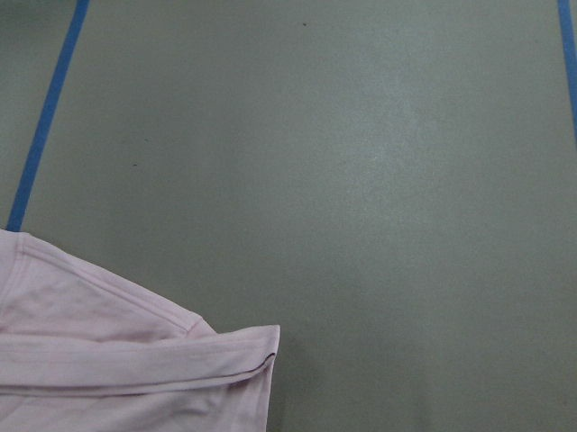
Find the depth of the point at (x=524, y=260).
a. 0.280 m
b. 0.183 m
a
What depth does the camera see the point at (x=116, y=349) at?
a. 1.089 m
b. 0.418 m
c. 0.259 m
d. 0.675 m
c
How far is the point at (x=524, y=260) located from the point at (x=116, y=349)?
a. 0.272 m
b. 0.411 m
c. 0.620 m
a
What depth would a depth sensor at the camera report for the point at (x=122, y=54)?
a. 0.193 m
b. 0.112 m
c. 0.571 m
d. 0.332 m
d
